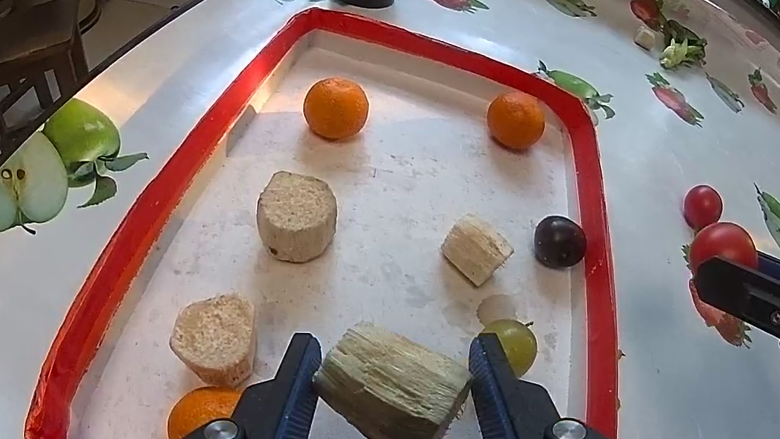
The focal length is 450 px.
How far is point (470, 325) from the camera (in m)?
0.196
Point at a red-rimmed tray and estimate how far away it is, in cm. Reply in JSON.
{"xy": [599, 218], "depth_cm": 22.4}
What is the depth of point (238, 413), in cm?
8.2
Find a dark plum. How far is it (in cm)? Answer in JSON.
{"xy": [561, 244], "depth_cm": 21.5}
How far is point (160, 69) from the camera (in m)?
0.237
